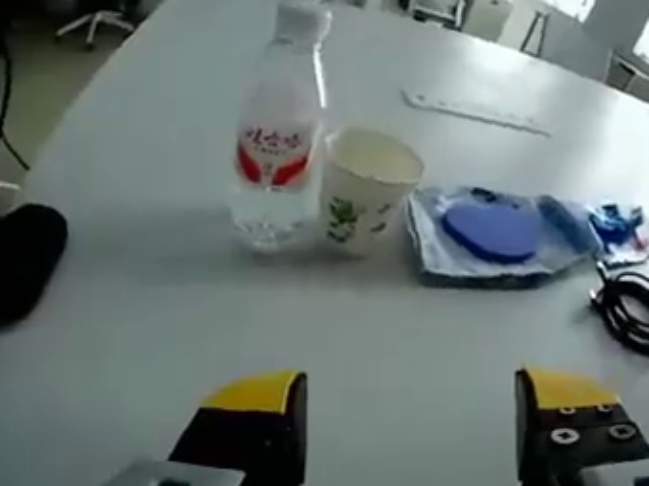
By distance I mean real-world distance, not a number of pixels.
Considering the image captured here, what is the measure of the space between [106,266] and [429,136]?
0.403 meters

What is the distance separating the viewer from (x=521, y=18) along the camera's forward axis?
320.7cm

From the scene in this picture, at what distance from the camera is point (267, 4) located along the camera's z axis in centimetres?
80.1

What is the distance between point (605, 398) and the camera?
7.9cm

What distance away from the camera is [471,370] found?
260 millimetres

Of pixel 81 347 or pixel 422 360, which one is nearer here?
pixel 81 347

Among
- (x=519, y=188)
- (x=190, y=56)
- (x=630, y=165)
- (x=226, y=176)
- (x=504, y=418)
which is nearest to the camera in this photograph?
(x=504, y=418)

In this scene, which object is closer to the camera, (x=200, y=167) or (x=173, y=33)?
(x=200, y=167)

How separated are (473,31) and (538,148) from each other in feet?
10.489

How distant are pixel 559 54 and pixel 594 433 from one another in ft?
5.857

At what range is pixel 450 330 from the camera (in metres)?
0.283

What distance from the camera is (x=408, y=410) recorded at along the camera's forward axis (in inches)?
9.16

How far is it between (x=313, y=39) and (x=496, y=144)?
40.6 cm

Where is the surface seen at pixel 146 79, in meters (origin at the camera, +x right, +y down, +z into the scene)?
(-0.237, -0.195, 0.452)

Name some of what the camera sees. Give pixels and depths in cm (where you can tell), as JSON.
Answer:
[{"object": "long thin strip", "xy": [473, 113], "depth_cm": 58.9}, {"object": "coiled black cable", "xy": [638, 310]}, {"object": "clear water bottle", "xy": [278, 144]}, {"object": "blue patterned packet", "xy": [615, 224], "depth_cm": 40.3}, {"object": "paper cup", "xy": [364, 184], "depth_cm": 26.3}, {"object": "blue disc", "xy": [492, 232], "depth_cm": 35.4}]

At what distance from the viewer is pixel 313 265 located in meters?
0.305

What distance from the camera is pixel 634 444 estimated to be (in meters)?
0.059

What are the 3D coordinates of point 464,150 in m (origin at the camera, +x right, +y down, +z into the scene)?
(0.179, -0.119, 0.490)
